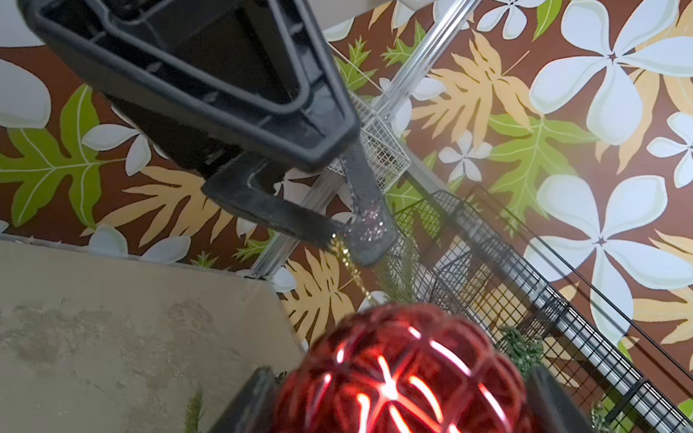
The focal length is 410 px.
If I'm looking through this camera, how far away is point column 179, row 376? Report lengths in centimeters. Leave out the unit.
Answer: 61.7
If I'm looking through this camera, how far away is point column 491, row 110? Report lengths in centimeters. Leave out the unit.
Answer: 70.3
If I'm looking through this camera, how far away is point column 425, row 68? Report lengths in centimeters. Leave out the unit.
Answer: 81.6
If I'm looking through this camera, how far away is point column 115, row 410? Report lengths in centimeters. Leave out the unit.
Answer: 53.3
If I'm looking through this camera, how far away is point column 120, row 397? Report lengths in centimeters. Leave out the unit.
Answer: 54.6
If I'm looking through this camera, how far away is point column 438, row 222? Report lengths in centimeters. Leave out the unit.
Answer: 73.0
